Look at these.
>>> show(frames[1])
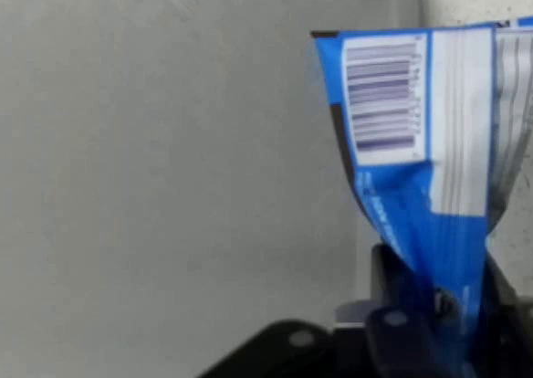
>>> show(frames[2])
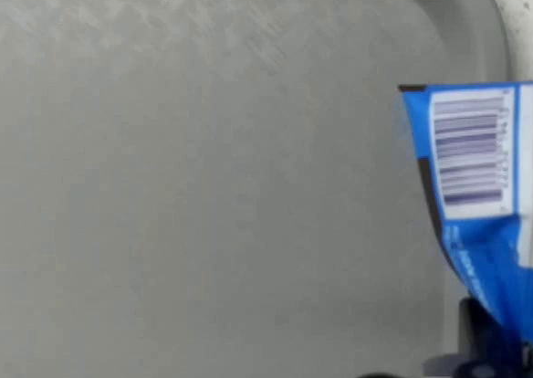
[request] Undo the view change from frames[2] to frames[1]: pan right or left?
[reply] left
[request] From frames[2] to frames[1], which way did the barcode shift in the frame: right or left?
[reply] left
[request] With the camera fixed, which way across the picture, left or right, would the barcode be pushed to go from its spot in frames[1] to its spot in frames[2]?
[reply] right
